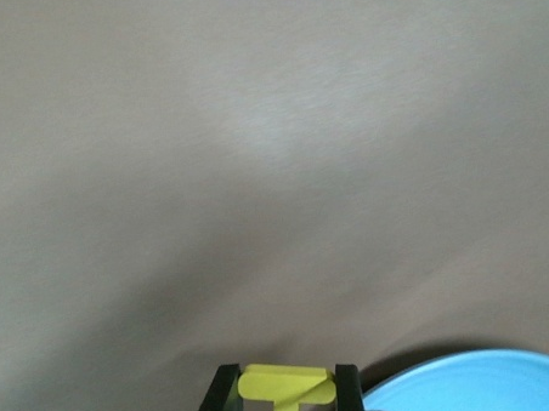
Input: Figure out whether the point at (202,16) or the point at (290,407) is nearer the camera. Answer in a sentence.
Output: Pretty sure it's the point at (290,407).
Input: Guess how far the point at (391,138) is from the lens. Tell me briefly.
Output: Somewhere near 21.9 centimeters.
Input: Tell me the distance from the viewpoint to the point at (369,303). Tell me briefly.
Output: Roughly 22.2 centimeters from the viewpoint.
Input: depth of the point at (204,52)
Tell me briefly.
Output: 21.1 centimeters or so.
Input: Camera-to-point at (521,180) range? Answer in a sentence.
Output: It's 22.5 centimeters away.
